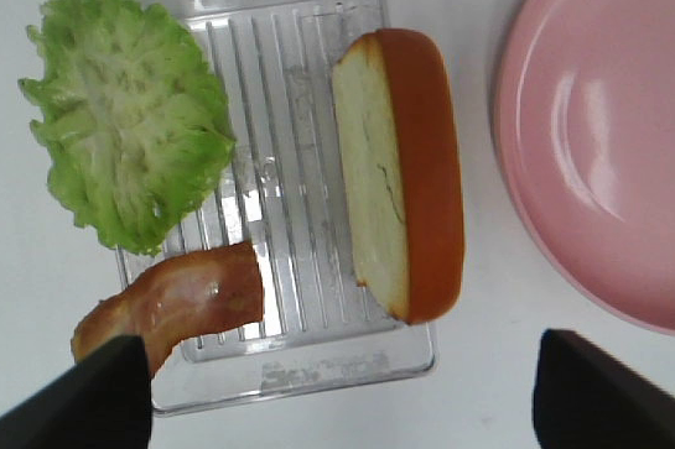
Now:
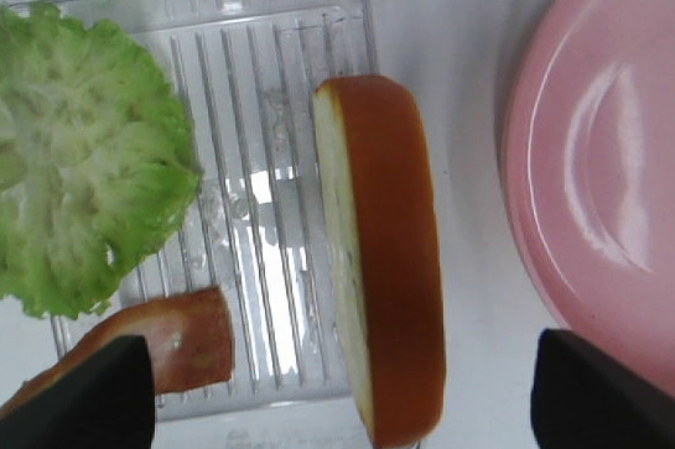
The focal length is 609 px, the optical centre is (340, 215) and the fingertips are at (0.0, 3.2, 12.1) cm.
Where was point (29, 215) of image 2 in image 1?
[99, 164]
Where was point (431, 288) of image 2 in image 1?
[456, 194]
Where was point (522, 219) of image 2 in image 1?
[514, 174]
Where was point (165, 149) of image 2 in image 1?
[204, 117]
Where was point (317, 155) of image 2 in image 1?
[336, 121]
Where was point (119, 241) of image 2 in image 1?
[165, 198]
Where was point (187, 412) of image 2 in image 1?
[224, 351]
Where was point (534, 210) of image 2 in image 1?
[524, 166]
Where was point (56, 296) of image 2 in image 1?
[122, 233]
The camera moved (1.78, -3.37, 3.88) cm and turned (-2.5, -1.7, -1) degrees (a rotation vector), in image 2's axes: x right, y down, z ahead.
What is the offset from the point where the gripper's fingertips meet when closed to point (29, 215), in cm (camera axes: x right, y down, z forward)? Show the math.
Same point in image 1: (99, 164)
Lens distortion: small
Corrected for the turn = (99, 164) rotated by (2.5, 1.7, 1) degrees = (120, 134)
Disparity in x = 120 - 29 = 91 px
Pixels from centre = 120 - 340 = -220 px
Depth = (focal length * move right - pixels from centre * move ahead) / disparity = (609 * 1.78 - (-220) * 3.88) / 91 = (1084.02 - (-853.6)) / 91 = 1937.62 / 91 = 21.3 cm
Right of the camera = (x - centre x) * depth / focal length = (29 - 340) * 21.3 / 609 = -10.9 cm
Down from the camera = (y - centre y) * depth / focal length = (215 - 215) * 21.3 / 609 = 0.0 cm
From the fingertips = (right, down, depth) - fingertips = (-10.9, 0.0, 21.3) - (0.0, 3.2, 12.1) = (-10.9, -3.2, 9.2) cm
Between the fingers? no
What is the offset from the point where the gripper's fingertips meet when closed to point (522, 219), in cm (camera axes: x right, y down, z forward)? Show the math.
Same point in image 1: (514, 174)
Lens distortion: small
Corrected for the turn = (514, 174) rotated by (2.5, 1.7, 1) degrees = (535, 150)
Disparity in y = 150 - 219 = -69 px
Pixels from centre = 150 - 215 = -65 px
Depth = (focal length * move down - pixels from centre * move ahead) / disparity = (609 * (-3.37) - (-65) * 3.88) / (-69) = (-2052.33 - (-252.2)) / (-69) = -1800.13 / (-69) = 26.1 cm
Right of the camera = (x - centre x) * depth / focal length = (522 - 340) * 26.1 / 609 = 7.8 cm
Down from the camera = (y - centre y) * depth / focal length = (219 - 215) * 26.1 / 609 = 0.2 cm
From the fingertips = (right, down, depth) - fingertips = (7.8, 0.2, 26.1) - (0.0, 3.2, 12.1) = (7.8, -3.0, 14.0) cm
Between the fingers? no
